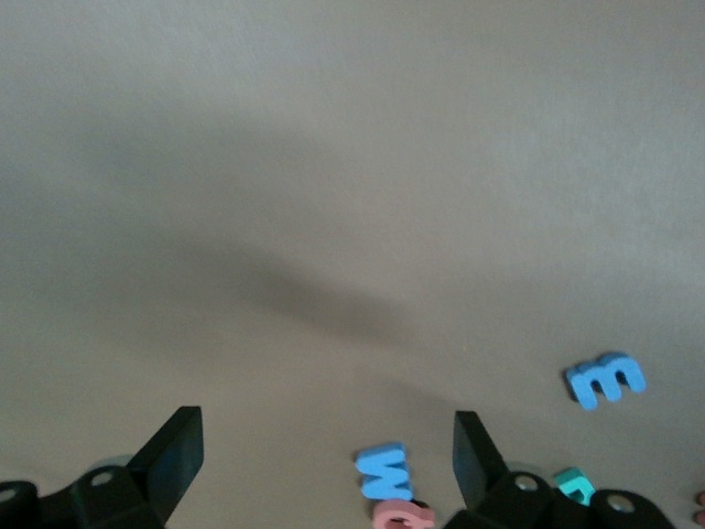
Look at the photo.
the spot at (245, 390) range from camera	27.5 centimetres.
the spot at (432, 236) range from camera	23.7 centimetres.
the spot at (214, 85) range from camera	23.0 centimetres.
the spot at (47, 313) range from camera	27.6 centimetres.
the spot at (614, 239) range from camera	22.7 centimetres.
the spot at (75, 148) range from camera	24.7 centimetres.
